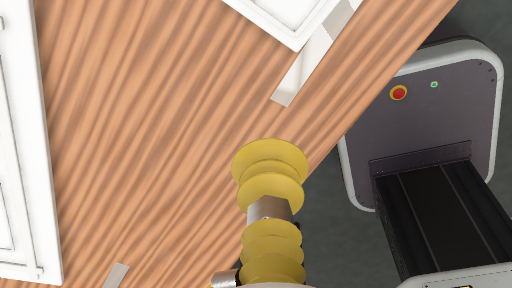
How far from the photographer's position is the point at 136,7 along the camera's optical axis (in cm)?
47.9

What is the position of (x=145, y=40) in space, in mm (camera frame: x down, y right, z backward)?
(-135, -145, -504)

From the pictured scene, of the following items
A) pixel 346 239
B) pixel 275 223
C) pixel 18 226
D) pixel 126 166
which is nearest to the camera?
pixel 275 223

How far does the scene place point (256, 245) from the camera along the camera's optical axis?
9.3 cm

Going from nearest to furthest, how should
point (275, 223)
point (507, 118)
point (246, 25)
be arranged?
1. point (275, 223)
2. point (246, 25)
3. point (507, 118)

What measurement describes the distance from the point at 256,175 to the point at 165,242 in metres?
0.684

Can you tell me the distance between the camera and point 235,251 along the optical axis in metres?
0.758

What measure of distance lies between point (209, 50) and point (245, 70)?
5.5cm

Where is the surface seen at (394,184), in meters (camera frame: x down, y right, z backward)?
(0.128, 0.437, -1.215)

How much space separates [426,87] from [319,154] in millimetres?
630

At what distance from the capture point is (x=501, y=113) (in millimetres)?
1423

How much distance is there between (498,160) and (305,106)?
1350 millimetres

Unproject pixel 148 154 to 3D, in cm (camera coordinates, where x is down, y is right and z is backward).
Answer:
(1.7, -17.2, -61.7)

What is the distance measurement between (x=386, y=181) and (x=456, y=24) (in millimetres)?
529

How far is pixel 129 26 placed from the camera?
1.618 ft

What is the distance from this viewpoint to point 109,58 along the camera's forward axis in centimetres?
52.0

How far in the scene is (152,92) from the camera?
0.550 m

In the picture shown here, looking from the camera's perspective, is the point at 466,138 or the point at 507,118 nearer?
the point at 466,138

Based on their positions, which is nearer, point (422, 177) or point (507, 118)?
point (422, 177)

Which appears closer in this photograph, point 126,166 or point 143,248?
point 126,166

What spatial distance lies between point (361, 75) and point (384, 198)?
29.33 inches

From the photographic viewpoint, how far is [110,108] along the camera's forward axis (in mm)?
566

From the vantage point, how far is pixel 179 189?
661 mm
